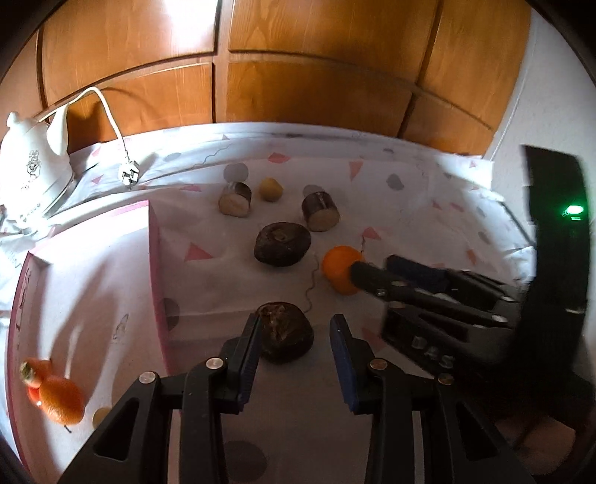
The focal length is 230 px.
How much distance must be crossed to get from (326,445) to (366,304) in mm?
120

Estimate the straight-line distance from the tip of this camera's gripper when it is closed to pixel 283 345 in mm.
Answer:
21

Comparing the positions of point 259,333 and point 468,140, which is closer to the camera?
point 259,333

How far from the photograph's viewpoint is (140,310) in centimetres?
14.4

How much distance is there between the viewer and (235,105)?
323 millimetres

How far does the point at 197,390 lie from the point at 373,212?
0.880 feet

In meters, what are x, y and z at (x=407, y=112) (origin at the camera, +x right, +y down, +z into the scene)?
(0.244, -0.317, 0.379)

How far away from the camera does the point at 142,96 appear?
0.810 ft

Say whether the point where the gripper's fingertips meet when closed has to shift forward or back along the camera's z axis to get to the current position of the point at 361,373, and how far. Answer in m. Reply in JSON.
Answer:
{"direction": "back", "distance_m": 0.058}

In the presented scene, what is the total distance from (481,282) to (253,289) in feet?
0.57

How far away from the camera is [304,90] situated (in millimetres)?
324

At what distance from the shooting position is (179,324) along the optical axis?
14.8 cm

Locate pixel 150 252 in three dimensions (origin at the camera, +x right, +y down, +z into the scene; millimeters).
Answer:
(-119, -5, 160)

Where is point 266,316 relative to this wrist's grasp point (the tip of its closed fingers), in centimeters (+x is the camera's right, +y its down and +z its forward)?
(-1.9, 0.3, 1.5)

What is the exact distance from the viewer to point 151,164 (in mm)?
280

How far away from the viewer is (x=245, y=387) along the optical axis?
0.07m

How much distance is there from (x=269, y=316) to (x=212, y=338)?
0.150ft

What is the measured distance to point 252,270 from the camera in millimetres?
191

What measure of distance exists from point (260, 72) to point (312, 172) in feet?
0.71

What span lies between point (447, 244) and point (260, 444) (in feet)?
1.00

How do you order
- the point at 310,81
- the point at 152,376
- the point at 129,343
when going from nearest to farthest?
1. the point at 152,376
2. the point at 129,343
3. the point at 310,81

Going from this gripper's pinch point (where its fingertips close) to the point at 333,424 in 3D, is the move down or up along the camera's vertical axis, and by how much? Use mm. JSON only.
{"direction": "down", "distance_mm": 75}

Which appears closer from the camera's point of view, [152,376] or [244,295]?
[152,376]

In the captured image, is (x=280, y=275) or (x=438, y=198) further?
(x=438, y=198)

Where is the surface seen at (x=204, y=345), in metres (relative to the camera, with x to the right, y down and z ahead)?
(-0.064, 0.061, 0.143)

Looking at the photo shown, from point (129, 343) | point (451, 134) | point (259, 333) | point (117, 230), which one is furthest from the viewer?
point (451, 134)

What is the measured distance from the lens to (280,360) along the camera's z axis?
136 mm
